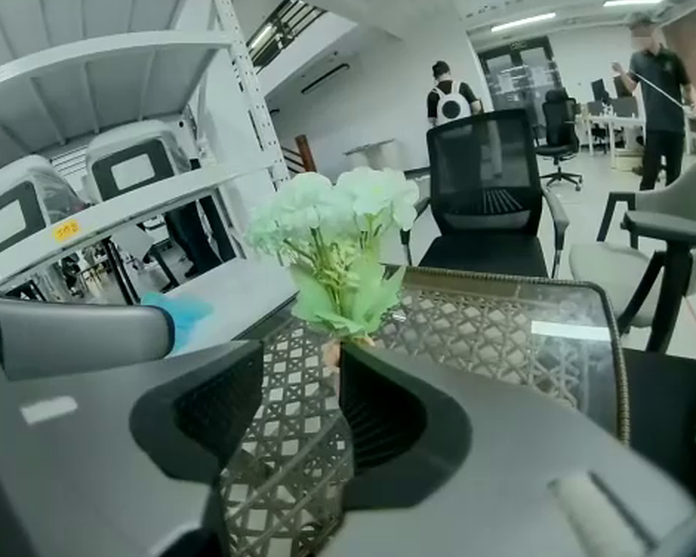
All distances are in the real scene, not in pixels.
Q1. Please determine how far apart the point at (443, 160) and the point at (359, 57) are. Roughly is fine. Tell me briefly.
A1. Around 3.54 metres.

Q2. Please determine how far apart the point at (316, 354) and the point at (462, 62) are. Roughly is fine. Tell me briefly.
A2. Around 4.01 metres.

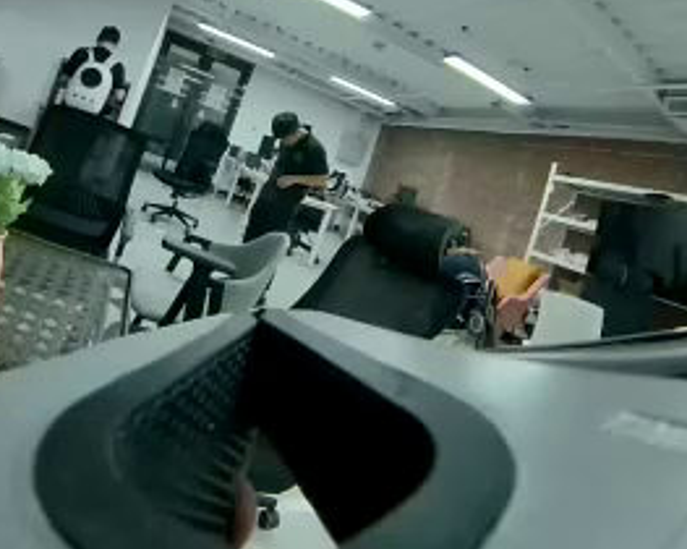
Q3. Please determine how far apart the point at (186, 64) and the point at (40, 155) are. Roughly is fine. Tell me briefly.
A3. Around 3.39 metres.

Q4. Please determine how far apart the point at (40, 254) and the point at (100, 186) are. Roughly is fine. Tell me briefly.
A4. Around 0.70 metres.

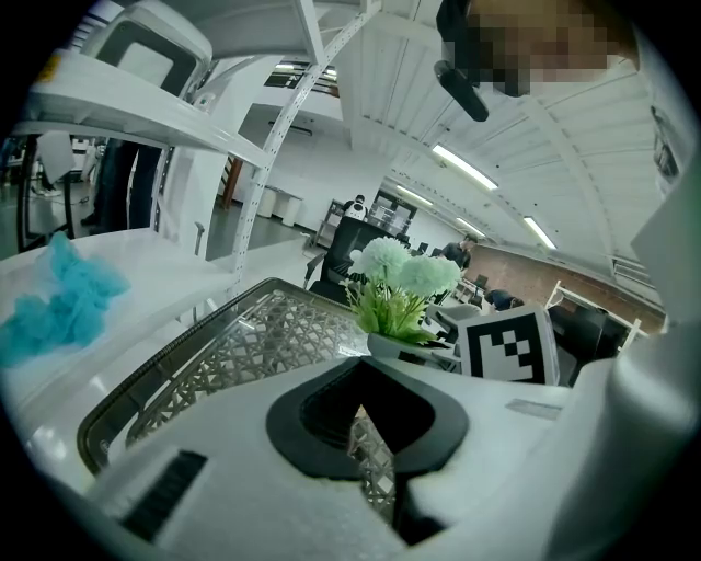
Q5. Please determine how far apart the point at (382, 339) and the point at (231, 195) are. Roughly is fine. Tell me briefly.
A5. Around 3.64 metres.

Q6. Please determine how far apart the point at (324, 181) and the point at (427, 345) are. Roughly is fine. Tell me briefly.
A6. Around 3.98 metres.

